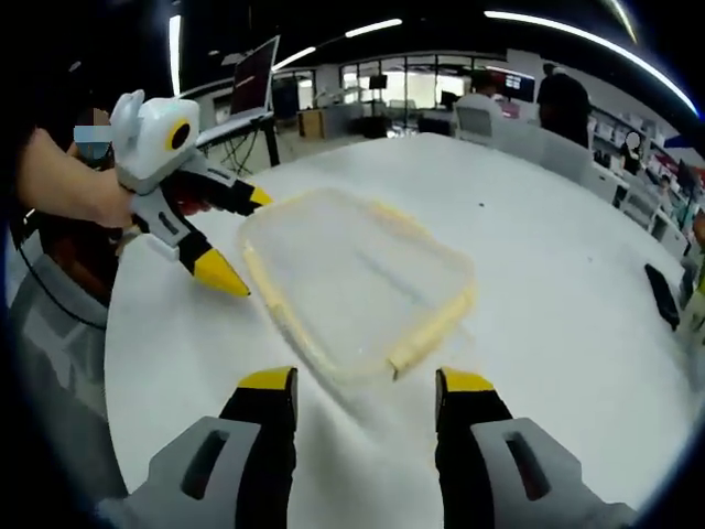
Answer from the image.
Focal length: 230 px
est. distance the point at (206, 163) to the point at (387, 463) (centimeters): 28.7
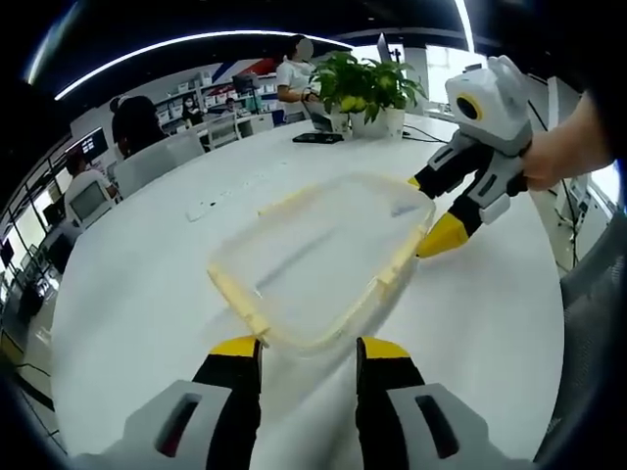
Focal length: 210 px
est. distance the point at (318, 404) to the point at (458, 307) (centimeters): 14.4
